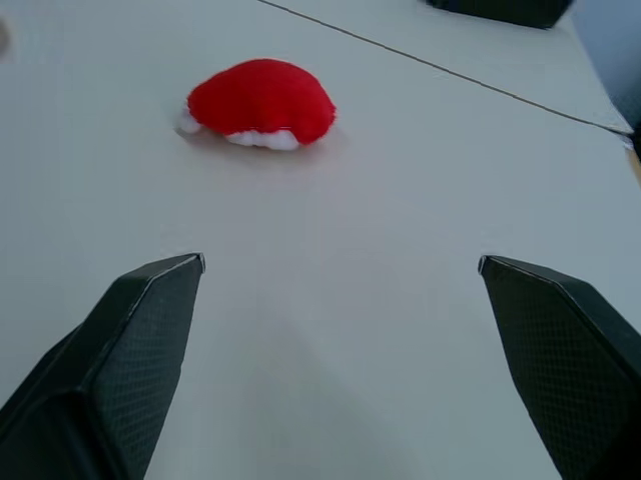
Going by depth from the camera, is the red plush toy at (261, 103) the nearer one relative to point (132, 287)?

No.

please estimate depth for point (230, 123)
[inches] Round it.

Its depth is about 8 in.

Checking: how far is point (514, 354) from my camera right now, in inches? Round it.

Approximately 3 in.

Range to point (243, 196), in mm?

Estimated at 207 mm.

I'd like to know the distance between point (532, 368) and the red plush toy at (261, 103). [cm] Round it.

Best guess: 17 cm.

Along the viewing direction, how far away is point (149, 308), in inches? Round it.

Approximately 3 in.

